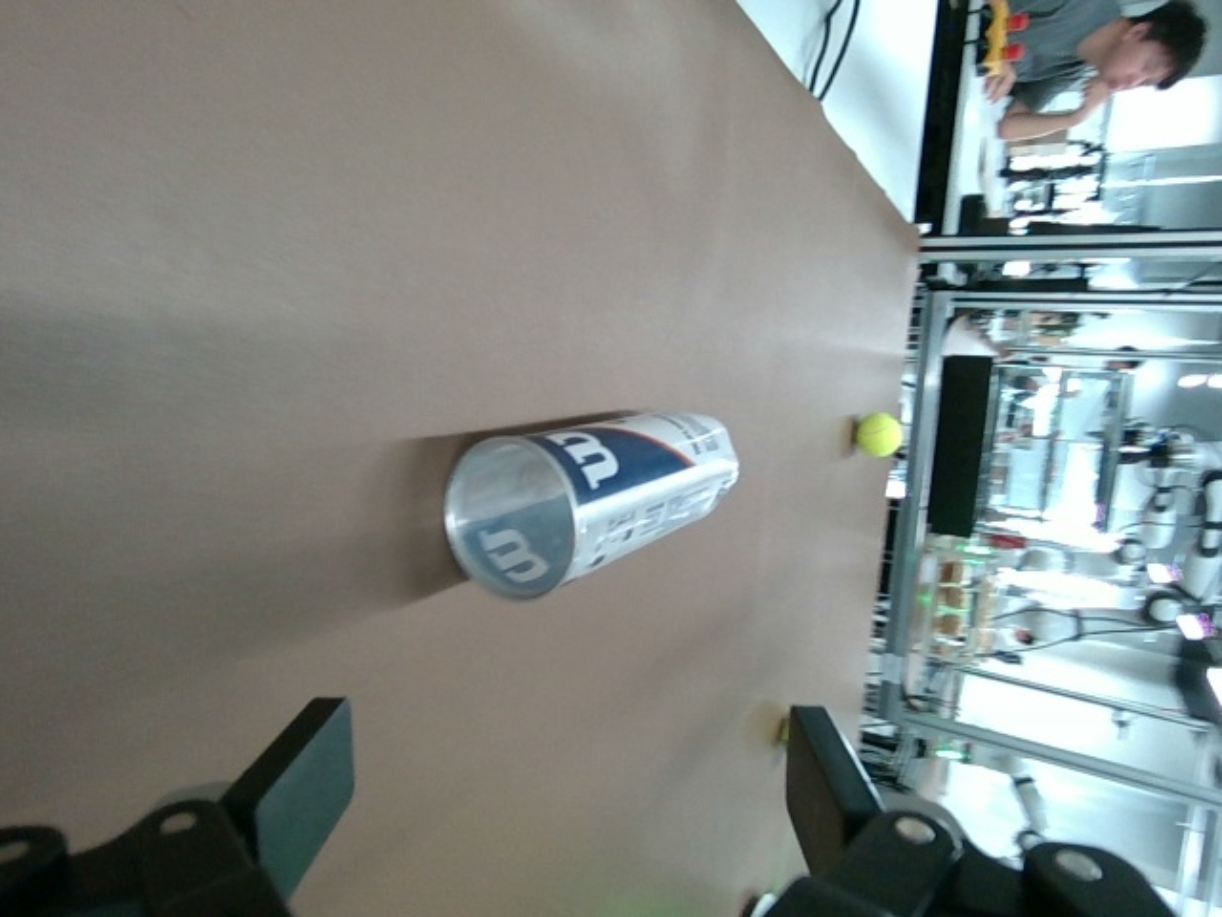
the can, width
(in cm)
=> 7.2 centimetres
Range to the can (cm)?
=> 34.2 centimetres
